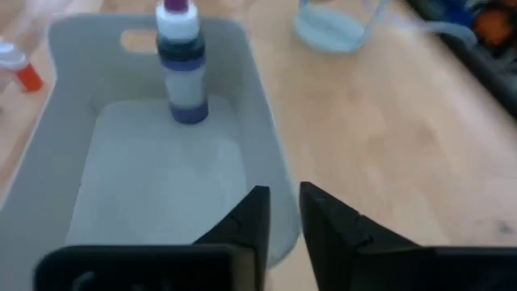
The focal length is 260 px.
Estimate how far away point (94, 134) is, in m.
0.220
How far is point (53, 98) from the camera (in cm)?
17.0
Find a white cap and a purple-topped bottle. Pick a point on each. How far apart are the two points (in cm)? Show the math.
White cap: at (13, 59), depth ~ 22.3 cm
Purple-topped bottle: at (180, 41), depth ~ 17.4 cm
Difference in the image plane ~ 15.8 cm
Depth difference = 22.3 - 17.4 = 4.9 cm
Distance = sqrt(difference in the image plane**2 + depth difference**2) = sqrt(15.8**2 + 4.9**2) = 16.5 cm
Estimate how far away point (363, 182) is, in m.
0.225
